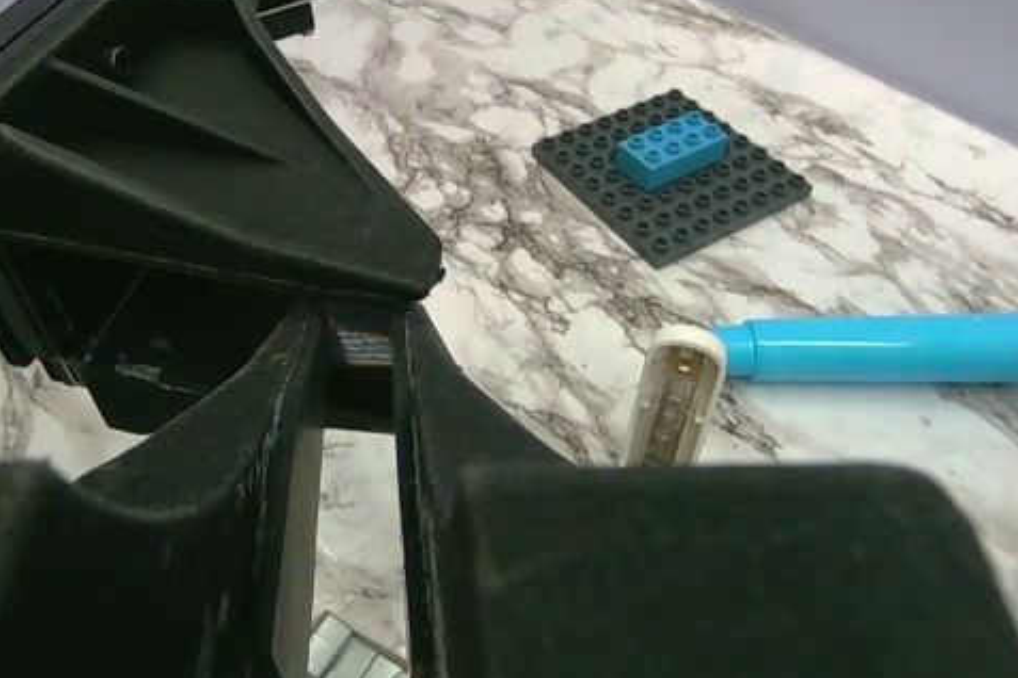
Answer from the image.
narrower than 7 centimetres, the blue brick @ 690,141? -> yes
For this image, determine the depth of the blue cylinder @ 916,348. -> Roughly 40.6 centimetres from the viewpoint.
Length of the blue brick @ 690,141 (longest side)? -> That's around 6.8 centimetres.
